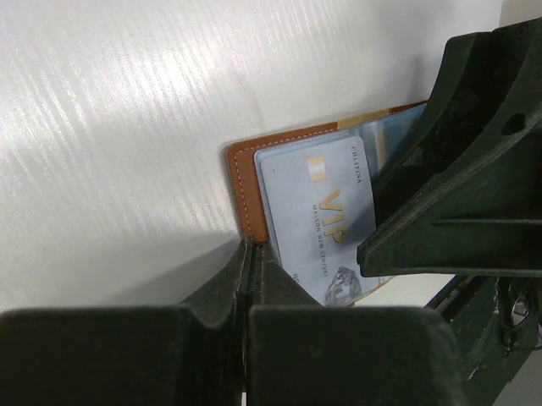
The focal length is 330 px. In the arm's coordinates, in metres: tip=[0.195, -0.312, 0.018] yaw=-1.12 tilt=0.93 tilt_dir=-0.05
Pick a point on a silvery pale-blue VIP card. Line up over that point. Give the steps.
Silvery pale-blue VIP card: at (318, 192)
Spot straight below the gripper: (253, 246)
Error right in the picture ≈ 0.030 m
Error up in the picture ≈ 0.025 m
Picture right, in the arm's axes = (cos(yaw), sin(yaw)) = (cos(-1.12), sin(-1.12)) = (0.436, -0.900)
Picture up, in the arm's axes = (-sin(yaw), cos(yaw)) = (0.900, 0.436)
Move = error right × picture right + error up × picture up = 0.030 × (0.436, -0.900) + 0.025 × (0.900, 0.436) = (0.036, -0.016) m
Target = tip + move = (0.195, -0.312) + (0.036, -0.016) = (0.231, -0.328) m
Distance to move = √(0.036² + (-0.016)²) = 0.039 m
Lined up to begin with (within 0.02 m)? 0.039 ≥ 0.02, so no
